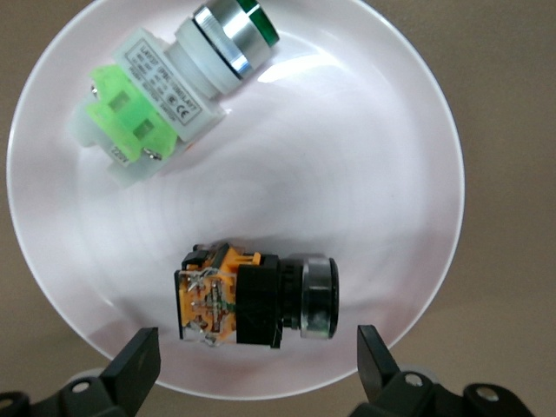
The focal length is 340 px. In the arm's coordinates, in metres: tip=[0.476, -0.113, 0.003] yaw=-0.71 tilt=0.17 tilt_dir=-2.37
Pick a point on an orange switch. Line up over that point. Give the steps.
Orange switch: at (256, 295)
Going straight down, the gripper lands at: (258, 321)
Gap right in the image ≈ 0.002 m
Gap up in the image ≈ 0.030 m
Image right, in the arm's axes = (cos(yaw), sin(yaw)) = (cos(-0.71), sin(-0.71)) = (0.758, -0.652)
Image up, in the arm's axes = (-sin(yaw), cos(yaw)) = (0.652, 0.758)
Move = gap right × image right + gap up × image up = 0.002 × (0.758, -0.652) + 0.030 × (0.652, 0.758) = (0.021, 0.021) m
New position = tip + move = (0.476, -0.113) + (0.021, 0.021) = (0.497, -0.092) m
Length of the move = √(0.021² + 0.021²) = 0.030 m
Lined up before the move (within 0.02 m)? 0.030 ≥ 0.02, so no
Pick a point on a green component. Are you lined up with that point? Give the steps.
Green component: at (169, 82)
Going straight down, the gripper lands at: (258, 321)
Gap right in the image ≈ -0.025 m
Gap up in the image ≈ 0.113 m
Image right, in the arm's axes = (cos(yaw), sin(yaw)) = (cos(-0.71), sin(-0.71)) = (0.758, -0.652)
Image up, in the arm's axes = (-sin(yaw), cos(yaw)) = (0.652, 0.758)
Move = gap right × image right + gap up × image up = -0.025 × (0.758, -0.652) + 0.113 × (0.652, 0.758) = (0.055, 0.102) m
New position = tip + move = (0.476, -0.113) + (0.055, 0.102) = (0.531, -0.011) m
Length of the move = √(0.055² + 0.102²) = 0.116 m
Lined up (within 0.02 m)? 0.116 ≥ 0.02, so no
